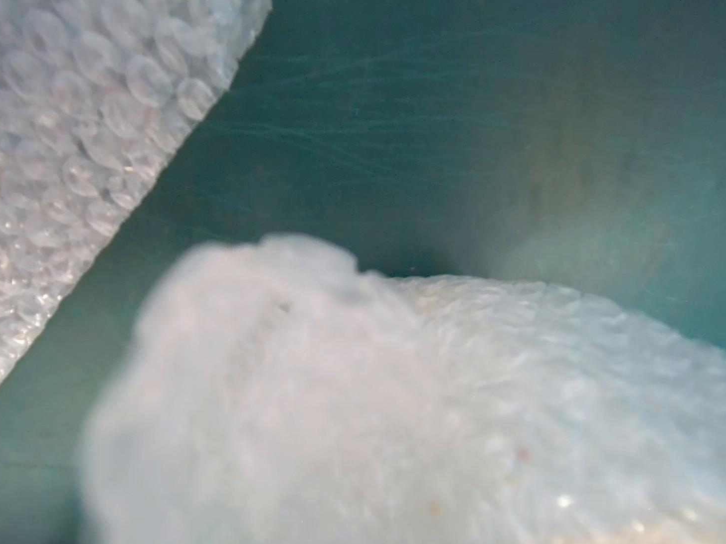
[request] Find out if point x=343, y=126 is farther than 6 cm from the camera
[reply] yep
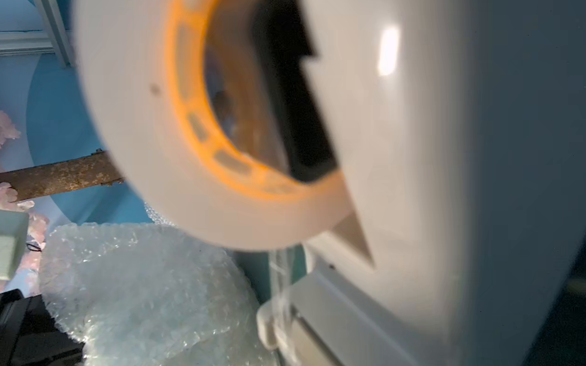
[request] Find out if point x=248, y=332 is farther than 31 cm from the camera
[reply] nope
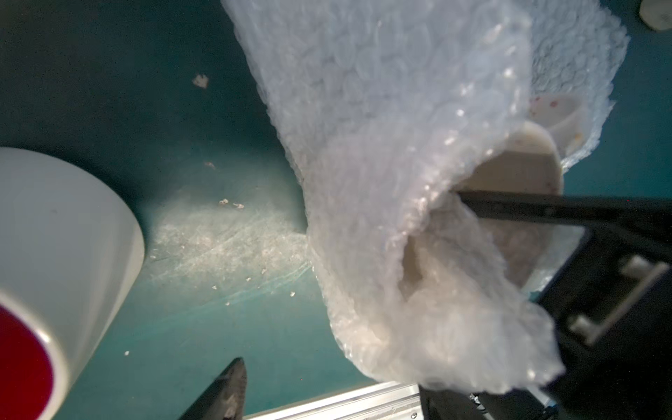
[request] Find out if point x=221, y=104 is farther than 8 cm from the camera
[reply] yep
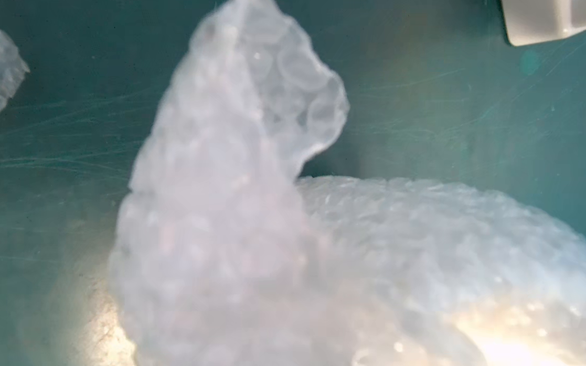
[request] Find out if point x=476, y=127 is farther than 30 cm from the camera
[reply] nope
